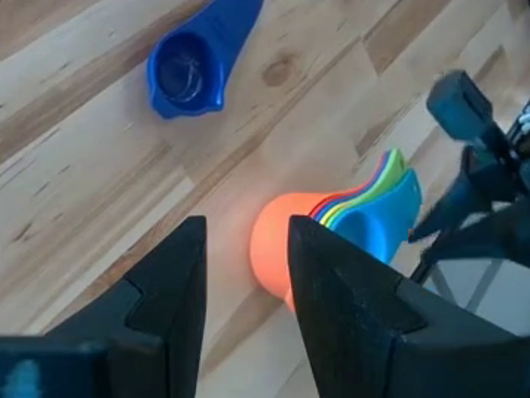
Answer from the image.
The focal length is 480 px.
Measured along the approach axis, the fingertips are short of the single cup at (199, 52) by 21.9 cm.
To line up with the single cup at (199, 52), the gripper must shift left.
